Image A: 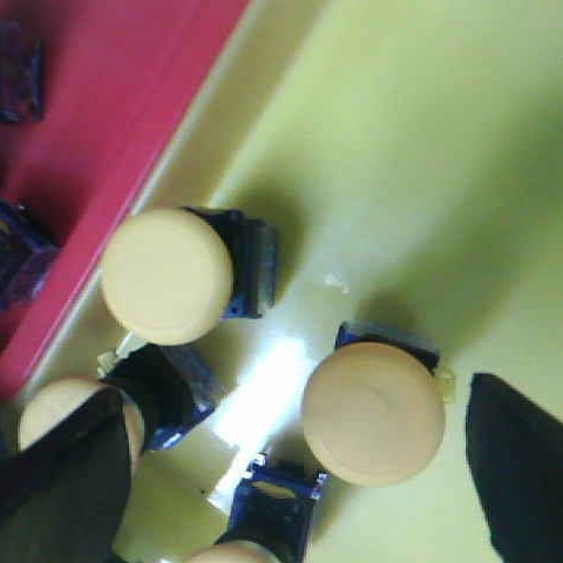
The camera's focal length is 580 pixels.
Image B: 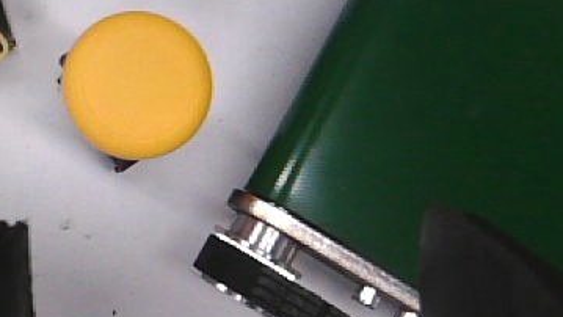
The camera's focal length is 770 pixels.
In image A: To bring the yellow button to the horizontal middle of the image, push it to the left.
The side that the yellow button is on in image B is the left.
